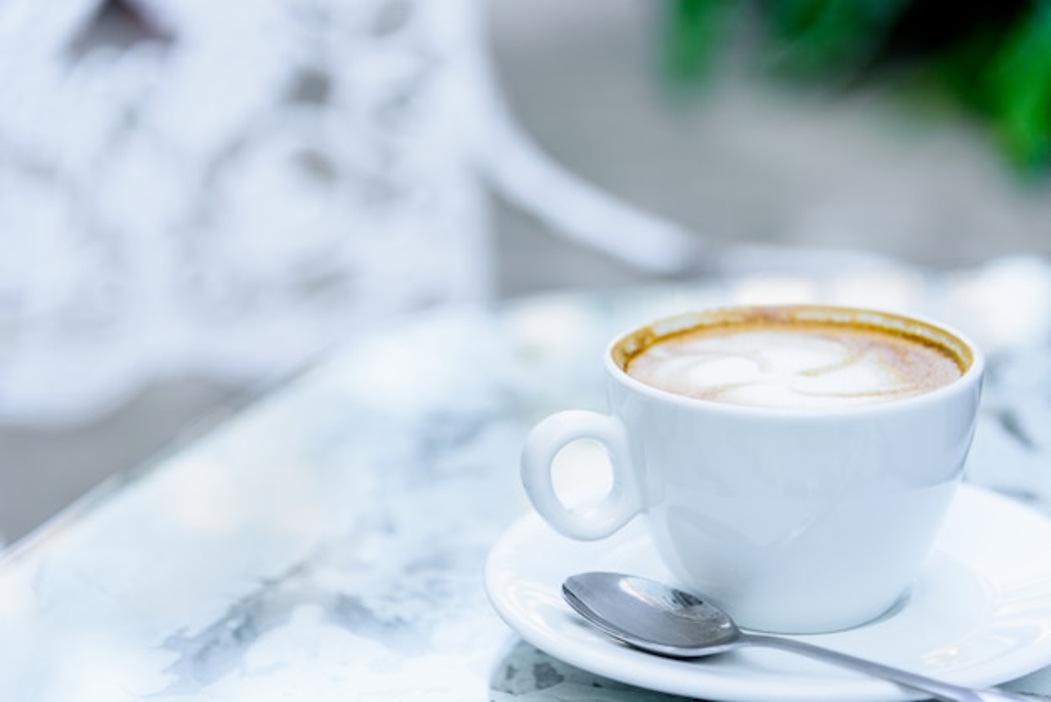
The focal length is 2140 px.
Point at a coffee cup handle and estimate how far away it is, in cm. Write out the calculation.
Location: (544, 482)
Endpoints: (553, 415), (610, 533)
Size in pixels = sqrt((610 - 553)^2 + (533 - 415)^2) = 131 px
Actual size ≈ 3.2 cm
Distance from the camera = focal length * actual size / size in pixels = 2140 * 3.2 / 131 = 52.3 cm
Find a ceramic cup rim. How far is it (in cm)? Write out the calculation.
Location: (815, 313)
Endpoints: (603, 356), (983, 356)
Size in pixels = 983 - 603 = 380 px
Actual size ≈ 9.9 cm
Distance from the camera = focal length * actual size / size in pixels = 2140 * 9.9 / 380 = 55.8 cm
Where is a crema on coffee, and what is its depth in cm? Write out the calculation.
Location: (794, 363)
Endpoints: (623, 363), (962, 363)
Size in pixels = 962 - 623 = 339 px
Actual size ≈ 8.8 cm
Distance from the camera = focal length * actual size / size in pixels = 2140 * 8.8 / 339 = 55.6 cm
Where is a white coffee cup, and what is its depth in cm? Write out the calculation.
Location: (774, 481)
Endpoints: (522, 474), (956, 484)
Size in pixels = sqrt((956 - 522)^2 + (484 - 474)^2) = 434 px
Actual size ≈ 10.4 cm
Distance from the camera = focal length * actual size / size in pixels = 2140 * 10.4 / 434 = 51.3 cm
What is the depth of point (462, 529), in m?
0.612
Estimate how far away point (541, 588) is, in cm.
53.2
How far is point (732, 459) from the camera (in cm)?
50.4
